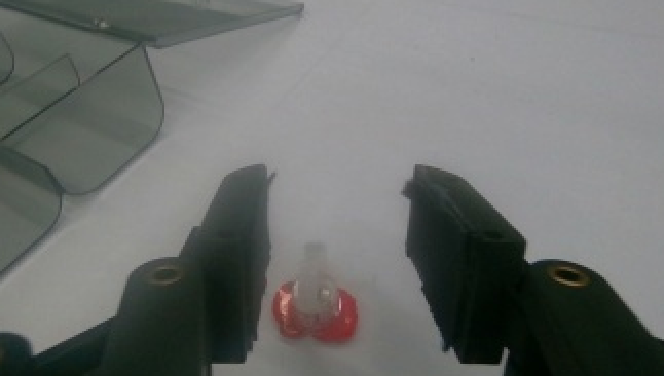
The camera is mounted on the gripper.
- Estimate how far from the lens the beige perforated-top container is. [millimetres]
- beige perforated-top container not found
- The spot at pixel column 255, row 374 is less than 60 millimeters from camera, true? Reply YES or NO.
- NO
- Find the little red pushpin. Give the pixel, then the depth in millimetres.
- column 315, row 307, 129 millimeters
